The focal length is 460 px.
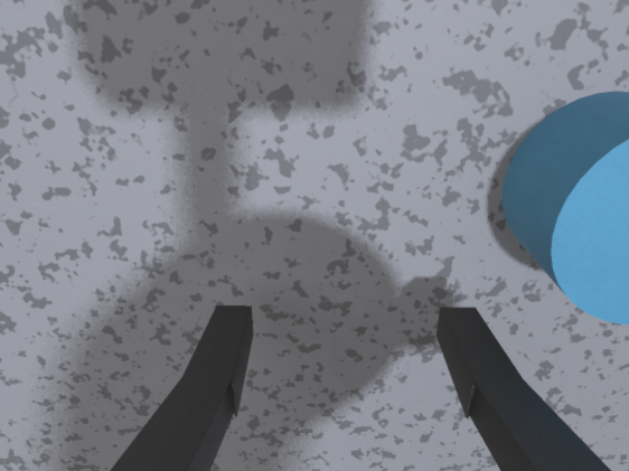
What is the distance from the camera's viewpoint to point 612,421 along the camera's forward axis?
0.158 metres

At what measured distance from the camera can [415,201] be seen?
12.4 cm

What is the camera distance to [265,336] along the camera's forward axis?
5.69 inches

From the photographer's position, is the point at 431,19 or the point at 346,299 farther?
the point at 346,299

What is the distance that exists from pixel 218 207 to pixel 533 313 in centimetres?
9.8

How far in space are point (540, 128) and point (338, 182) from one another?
0.051 m

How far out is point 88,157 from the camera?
120 mm

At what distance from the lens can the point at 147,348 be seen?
0.483 ft

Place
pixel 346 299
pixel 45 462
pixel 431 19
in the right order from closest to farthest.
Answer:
pixel 431 19 → pixel 346 299 → pixel 45 462

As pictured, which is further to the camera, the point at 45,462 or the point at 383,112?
the point at 45,462

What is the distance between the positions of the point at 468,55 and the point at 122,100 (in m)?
0.084

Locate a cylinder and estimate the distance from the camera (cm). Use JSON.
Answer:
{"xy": [600, 204], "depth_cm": 9.3}

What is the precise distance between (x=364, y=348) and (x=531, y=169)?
7.3cm

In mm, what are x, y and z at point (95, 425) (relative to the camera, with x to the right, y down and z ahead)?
(-77, 67, 162)

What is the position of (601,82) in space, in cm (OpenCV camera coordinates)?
(6.9, -3.7, 11.0)

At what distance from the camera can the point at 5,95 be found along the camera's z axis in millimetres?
113

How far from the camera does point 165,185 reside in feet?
0.404

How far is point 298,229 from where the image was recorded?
0.128 metres
